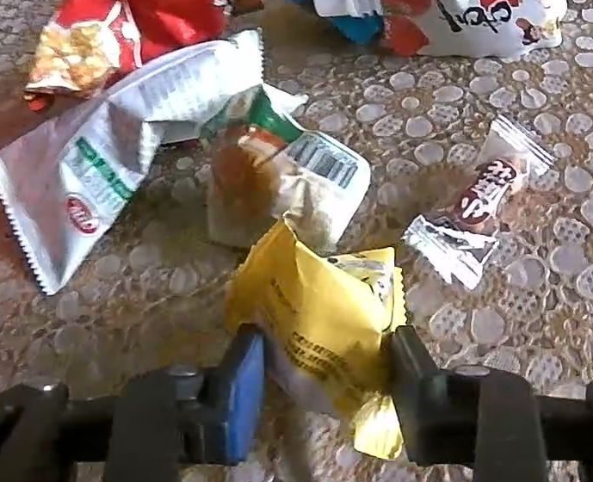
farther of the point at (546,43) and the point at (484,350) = The point at (546,43).
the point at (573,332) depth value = 0.179 metres.
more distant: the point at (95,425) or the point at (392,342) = The point at (392,342).
